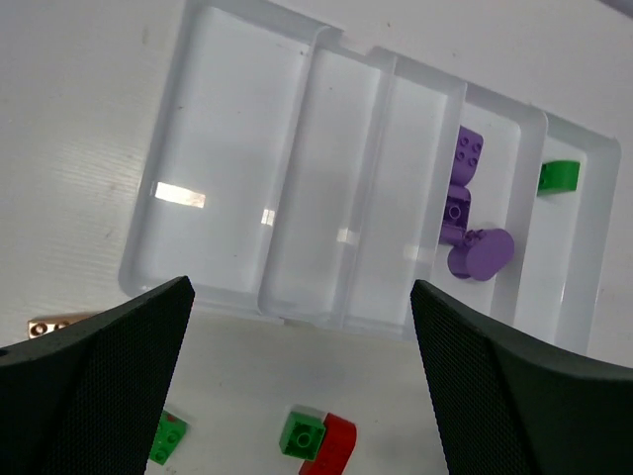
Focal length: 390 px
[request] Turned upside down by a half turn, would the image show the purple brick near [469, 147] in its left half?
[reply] Yes.
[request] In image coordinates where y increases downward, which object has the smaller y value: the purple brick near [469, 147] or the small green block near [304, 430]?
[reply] The purple brick.
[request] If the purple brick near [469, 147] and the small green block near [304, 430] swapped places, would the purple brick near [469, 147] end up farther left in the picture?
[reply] Yes.
